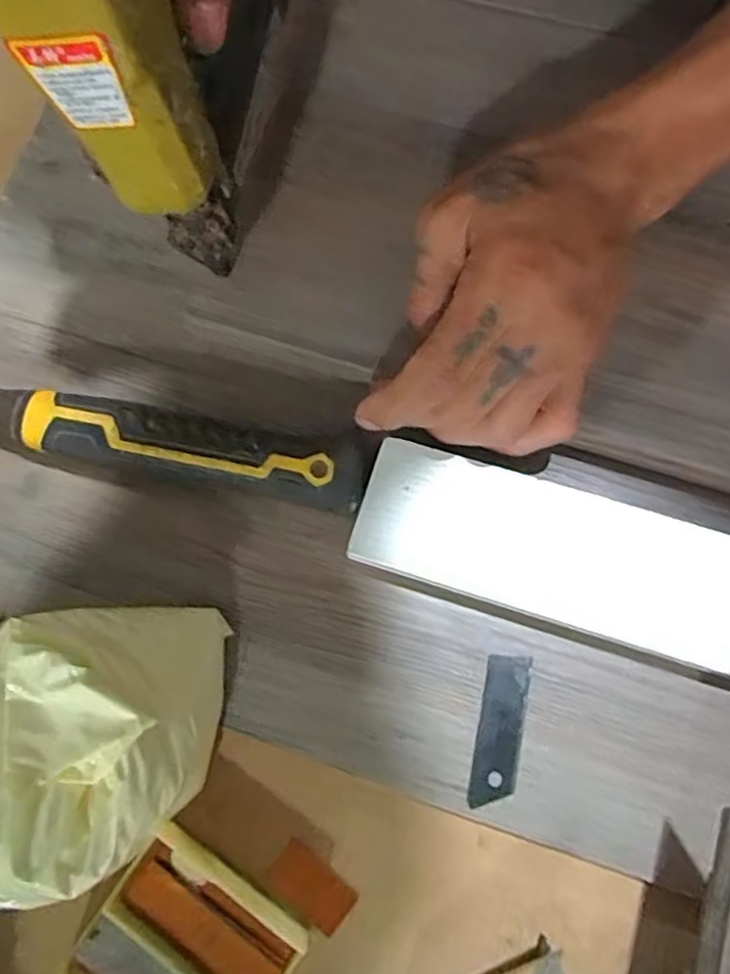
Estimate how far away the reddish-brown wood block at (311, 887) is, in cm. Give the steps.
Endpoints: (275, 858), (345, 918)
Real size ≈ 3.5 cm
Apparent size = √((345 - 275)² + (918 - 858)²) = 92 px
Focal length ≈ 670 px
Depth = focal length × real size / apparent size = 670 × 3.5 / 92 = 25.5 cm
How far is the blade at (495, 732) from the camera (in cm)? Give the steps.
Endpoints: (511, 655), (488, 804)
Real size ≈ 6.0 cm
Apparent size = √((511 - 488)² + (804 - 655)²) = 151 px
Depth = focal length × real size / apparent size = 670 × 6.0 / 151 = 26.6 cm
